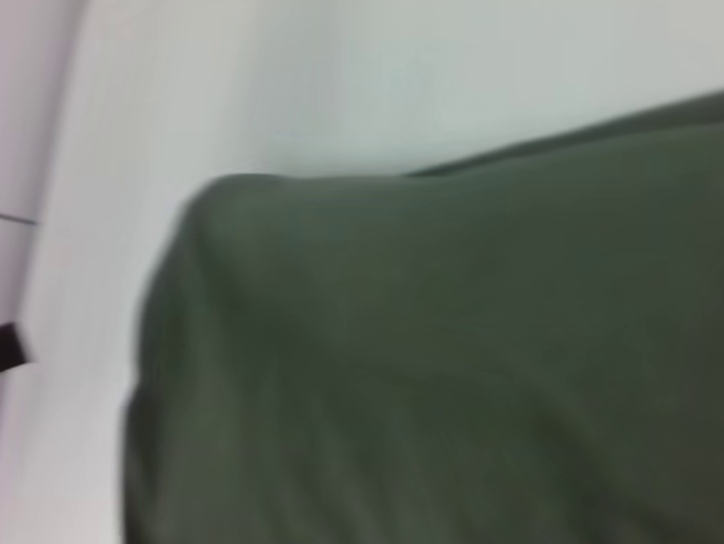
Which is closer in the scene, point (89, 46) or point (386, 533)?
point (386, 533)

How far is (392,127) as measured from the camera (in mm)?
346

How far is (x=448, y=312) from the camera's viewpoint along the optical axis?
0.288 meters

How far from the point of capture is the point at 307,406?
1.115 ft

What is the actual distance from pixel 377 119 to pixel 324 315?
83 mm

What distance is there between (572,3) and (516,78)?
2.9cm

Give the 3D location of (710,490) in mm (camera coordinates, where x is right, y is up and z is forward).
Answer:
(82, -52, 202)

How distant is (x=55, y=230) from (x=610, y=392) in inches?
23.72

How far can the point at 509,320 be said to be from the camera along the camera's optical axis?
26.7 cm

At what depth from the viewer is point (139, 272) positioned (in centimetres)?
55.3

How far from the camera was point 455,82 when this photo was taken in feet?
1.043

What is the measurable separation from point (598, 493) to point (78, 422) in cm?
44.6

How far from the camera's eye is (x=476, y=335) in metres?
0.276

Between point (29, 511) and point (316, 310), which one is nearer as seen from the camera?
point (316, 310)

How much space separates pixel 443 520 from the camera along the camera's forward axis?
272 millimetres

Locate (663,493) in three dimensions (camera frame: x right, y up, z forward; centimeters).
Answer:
(7.5, -5.5, 21.3)

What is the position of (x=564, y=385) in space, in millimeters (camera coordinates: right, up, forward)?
(58, -32, 245)

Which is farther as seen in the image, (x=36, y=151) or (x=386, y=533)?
(x=36, y=151)

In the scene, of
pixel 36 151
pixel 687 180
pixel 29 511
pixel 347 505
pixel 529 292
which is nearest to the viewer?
pixel 687 180

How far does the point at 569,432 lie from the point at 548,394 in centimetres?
1.4

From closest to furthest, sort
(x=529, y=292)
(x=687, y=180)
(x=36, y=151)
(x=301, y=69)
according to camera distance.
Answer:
(x=687, y=180) → (x=529, y=292) → (x=301, y=69) → (x=36, y=151)

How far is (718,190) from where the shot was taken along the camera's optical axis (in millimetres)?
217

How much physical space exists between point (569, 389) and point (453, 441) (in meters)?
0.047
